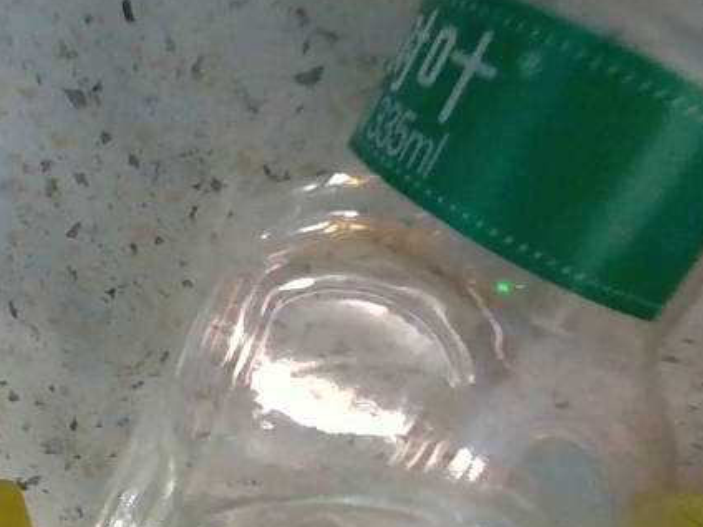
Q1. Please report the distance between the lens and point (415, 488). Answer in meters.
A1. 0.121 m.

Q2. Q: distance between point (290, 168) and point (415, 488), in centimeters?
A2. 6.4 cm.

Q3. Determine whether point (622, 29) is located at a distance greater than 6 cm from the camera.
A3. Yes.

